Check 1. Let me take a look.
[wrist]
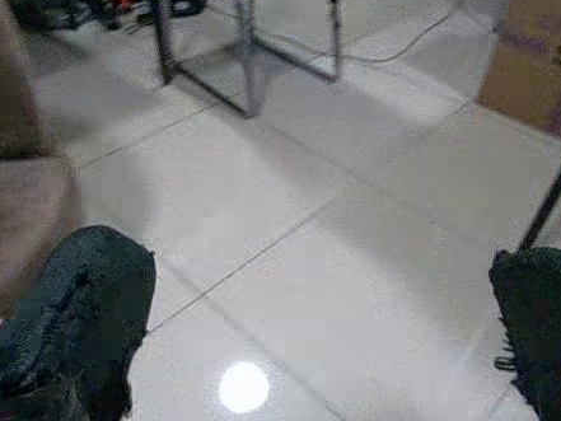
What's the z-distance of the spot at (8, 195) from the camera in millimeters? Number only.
716

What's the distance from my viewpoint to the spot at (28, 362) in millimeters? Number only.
61

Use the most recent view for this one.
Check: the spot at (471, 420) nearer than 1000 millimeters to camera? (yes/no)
Yes

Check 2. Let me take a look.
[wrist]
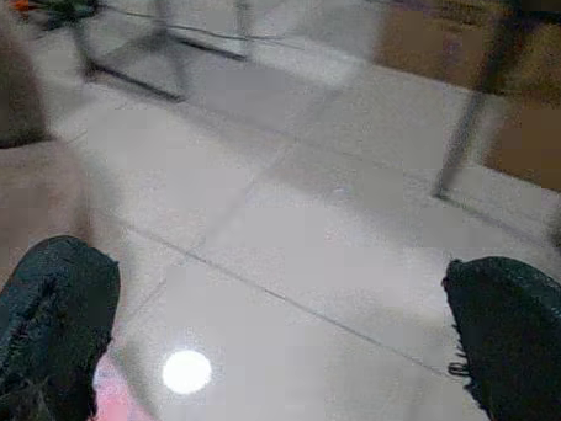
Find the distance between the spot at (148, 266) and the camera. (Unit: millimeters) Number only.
1054

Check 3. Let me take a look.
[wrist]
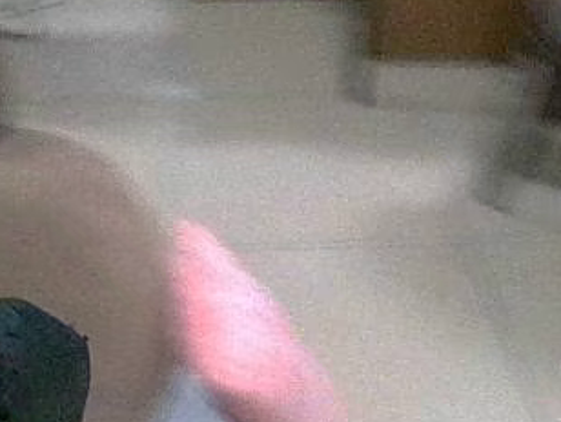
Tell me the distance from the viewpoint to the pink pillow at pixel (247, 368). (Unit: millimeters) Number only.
657

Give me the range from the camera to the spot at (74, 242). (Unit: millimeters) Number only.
722

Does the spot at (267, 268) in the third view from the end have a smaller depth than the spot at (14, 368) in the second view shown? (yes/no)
No

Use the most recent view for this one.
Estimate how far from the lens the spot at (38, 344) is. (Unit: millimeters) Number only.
86

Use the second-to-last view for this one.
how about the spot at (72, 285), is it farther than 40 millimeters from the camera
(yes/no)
Yes

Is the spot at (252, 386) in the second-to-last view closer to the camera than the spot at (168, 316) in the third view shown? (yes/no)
No

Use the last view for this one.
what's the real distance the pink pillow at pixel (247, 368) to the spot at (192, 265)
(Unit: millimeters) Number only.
158

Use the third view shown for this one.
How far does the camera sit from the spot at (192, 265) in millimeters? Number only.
777

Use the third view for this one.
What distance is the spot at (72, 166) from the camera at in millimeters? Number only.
850

